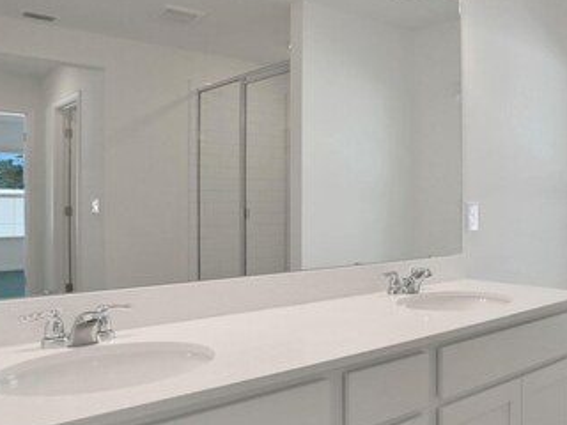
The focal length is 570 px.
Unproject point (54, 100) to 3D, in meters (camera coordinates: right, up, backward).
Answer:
(-0.57, 0.29, -1.57)

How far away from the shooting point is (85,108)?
162 cm

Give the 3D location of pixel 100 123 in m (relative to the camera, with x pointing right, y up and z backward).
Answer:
(-0.48, 0.24, -1.64)

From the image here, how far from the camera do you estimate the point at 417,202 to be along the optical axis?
2.31 m

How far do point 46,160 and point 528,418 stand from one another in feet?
5.17

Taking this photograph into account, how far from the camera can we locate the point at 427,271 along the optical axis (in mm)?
2143

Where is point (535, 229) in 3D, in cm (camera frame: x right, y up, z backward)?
(128, -9, -275)

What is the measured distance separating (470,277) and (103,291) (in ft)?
5.10

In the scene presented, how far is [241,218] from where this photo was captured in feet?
6.07

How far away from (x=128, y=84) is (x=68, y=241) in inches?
18.0

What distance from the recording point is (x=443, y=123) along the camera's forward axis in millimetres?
2358

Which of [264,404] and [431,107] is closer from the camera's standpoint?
[264,404]

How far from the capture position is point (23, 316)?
148 centimetres

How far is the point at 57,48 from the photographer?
1.58m

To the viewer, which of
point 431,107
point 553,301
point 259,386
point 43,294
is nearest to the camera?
point 259,386

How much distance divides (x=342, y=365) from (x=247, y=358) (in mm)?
204

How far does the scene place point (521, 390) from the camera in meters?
1.69

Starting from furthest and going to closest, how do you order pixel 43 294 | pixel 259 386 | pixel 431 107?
pixel 431 107
pixel 43 294
pixel 259 386

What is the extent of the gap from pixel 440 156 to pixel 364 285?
0.67m

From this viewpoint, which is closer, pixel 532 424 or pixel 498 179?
pixel 532 424

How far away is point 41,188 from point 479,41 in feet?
6.14

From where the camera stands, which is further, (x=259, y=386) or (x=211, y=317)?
(x=211, y=317)

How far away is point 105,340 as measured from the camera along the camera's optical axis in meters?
1.45
